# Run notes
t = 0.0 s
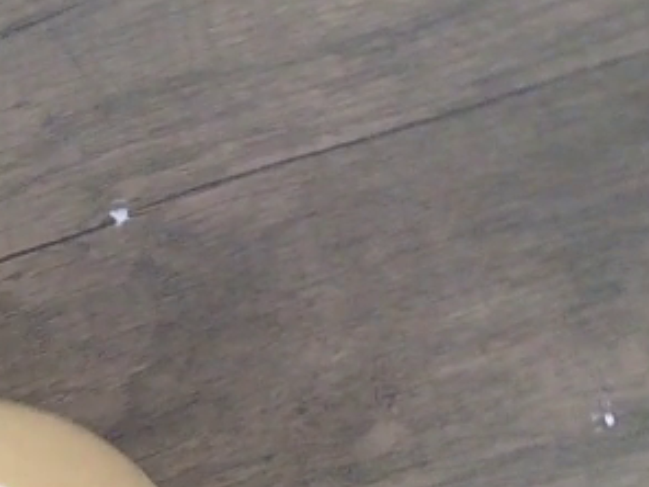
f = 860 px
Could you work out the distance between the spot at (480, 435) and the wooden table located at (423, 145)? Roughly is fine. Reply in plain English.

2 inches or so.

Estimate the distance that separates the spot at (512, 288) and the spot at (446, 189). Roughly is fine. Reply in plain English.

Just about 1 inch.

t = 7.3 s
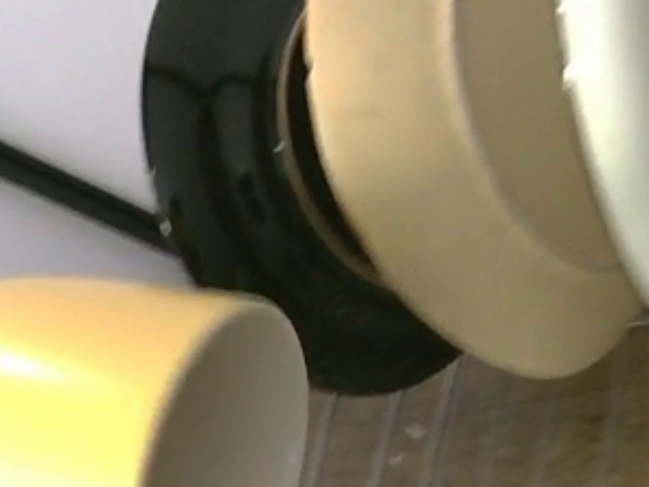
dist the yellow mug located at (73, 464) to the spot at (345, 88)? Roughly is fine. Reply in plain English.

Around 6 inches, point to point.

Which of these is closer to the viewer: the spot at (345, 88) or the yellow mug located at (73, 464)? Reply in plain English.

It's the yellow mug located at (73, 464).

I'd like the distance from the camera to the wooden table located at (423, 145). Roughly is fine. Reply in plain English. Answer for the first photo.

Around 7 inches.

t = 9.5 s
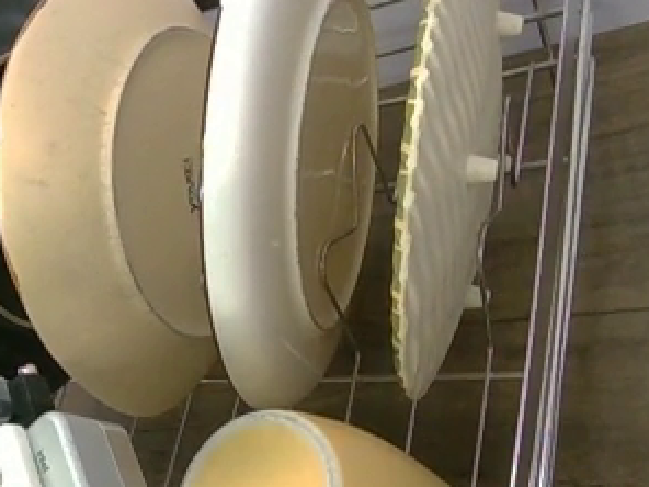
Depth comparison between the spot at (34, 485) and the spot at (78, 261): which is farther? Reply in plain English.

the spot at (78, 261)

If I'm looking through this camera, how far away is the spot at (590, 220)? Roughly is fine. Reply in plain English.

Somewhere near 16 inches.

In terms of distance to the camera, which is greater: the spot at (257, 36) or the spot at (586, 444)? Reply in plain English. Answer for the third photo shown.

The spot at (586, 444) is more distant.

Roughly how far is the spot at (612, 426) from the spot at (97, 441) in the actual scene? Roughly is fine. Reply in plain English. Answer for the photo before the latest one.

About 11 inches, straight-line.

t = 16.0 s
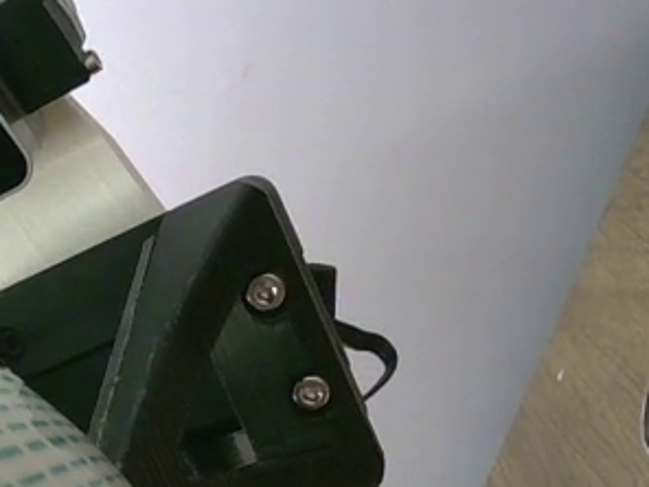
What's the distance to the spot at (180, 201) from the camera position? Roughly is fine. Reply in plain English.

That's 30 inches.

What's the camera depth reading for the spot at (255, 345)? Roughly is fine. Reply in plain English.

The camera is 7 inches from the spot at (255, 345).

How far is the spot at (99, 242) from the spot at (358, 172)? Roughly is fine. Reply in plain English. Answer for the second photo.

Best guess: 26 inches.

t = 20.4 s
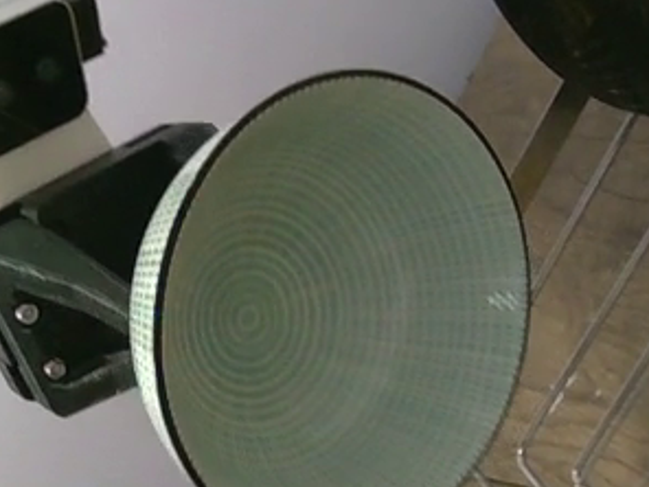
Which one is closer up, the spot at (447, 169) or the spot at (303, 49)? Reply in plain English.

The spot at (447, 169) sits closer.

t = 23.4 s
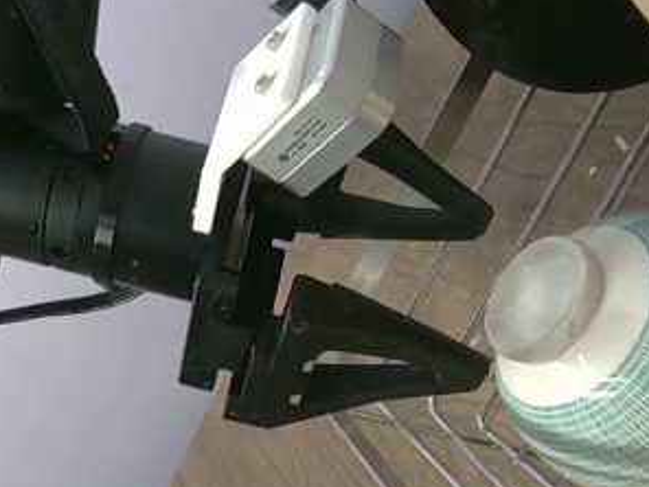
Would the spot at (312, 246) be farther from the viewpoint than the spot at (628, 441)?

Yep.

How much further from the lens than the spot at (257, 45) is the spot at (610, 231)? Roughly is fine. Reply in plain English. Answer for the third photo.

The spot at (610, 231) sits 6 inches further back.

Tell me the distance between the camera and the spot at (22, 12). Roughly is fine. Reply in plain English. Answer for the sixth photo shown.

Close to 10 inches.

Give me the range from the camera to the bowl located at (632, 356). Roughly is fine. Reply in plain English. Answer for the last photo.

Depth: 12 inches.

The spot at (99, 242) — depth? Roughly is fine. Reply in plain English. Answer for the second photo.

Depth: 35 inches.

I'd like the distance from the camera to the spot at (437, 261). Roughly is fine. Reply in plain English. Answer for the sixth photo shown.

Estimated at 22 inches.

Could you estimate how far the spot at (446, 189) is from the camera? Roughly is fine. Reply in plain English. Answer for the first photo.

Its depth is about 7 inches.

